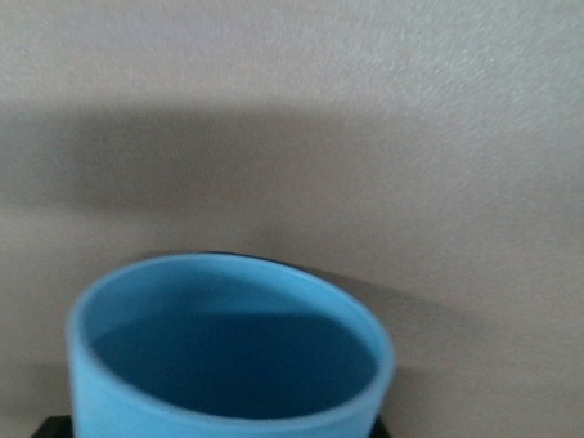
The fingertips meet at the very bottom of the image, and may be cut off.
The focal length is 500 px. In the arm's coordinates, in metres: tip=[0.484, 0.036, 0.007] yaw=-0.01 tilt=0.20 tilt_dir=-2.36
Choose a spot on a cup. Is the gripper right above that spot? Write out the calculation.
Cup: at (233, 376)
Going straight down, the gripper lands at: (220, 421)
Error right in the picture ≈ 0.005 m
Error up in the picture ≈ 0.018 m
Picture right, in the arm's axes = (cos(yaw), sin(yaw)) = (cos(-0.01), sin(-0.01)) = (1.000, -0.010)
Picture up, in the arm's axes = (-sin(yaw), cos(yaw)) = (0.010, 1.000)
Move = error right × picture right + error up × picture up = 0.005 × (1.000, -0.010) + 0.018 × (0.010, 1.000) = (0.005, 0.018) m
Goal = tip + move = (0.484, 0.036) + (0.005, 0.018) = (0.489, 0.054) m
Length of the move = √(0.005² + 0.018²) = 0.019 m
Lined up (within 0.02 m)? 0.019 < 0.02, so yes
